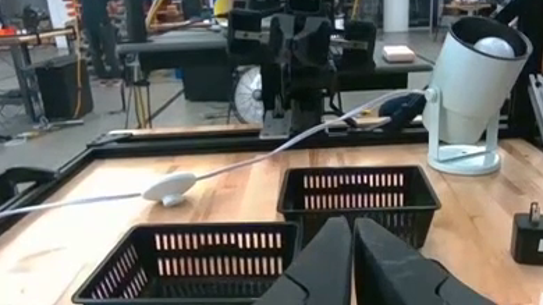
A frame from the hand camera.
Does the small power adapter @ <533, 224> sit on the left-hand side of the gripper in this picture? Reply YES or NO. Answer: NO
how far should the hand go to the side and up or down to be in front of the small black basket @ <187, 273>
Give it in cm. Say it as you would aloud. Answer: Left by twelve centimetres and down by eighteen centimetres
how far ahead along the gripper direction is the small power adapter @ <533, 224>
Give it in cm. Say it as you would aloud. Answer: Twenty-five centimetres
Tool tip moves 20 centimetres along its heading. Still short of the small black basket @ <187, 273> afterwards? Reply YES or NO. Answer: YES
